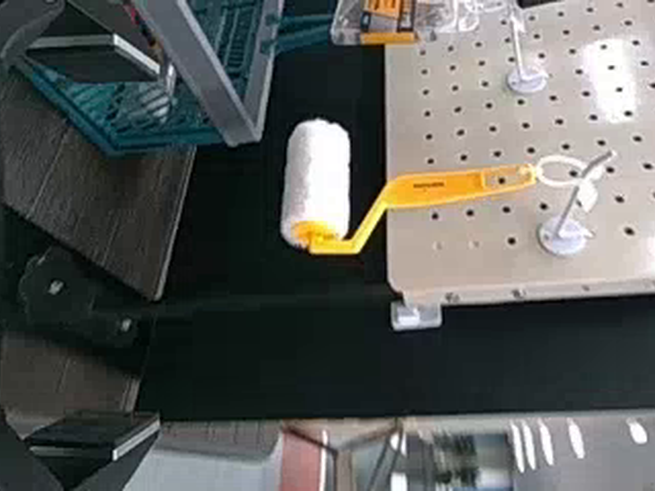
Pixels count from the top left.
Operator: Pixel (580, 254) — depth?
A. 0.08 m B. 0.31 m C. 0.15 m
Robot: B. 0.31 m
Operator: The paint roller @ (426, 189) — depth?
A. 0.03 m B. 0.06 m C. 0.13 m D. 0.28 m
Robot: D. 0.28 m
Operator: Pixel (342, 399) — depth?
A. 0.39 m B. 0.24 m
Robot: A. 0.39 m
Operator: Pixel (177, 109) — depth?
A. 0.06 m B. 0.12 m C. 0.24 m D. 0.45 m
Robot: D. 0.45 m
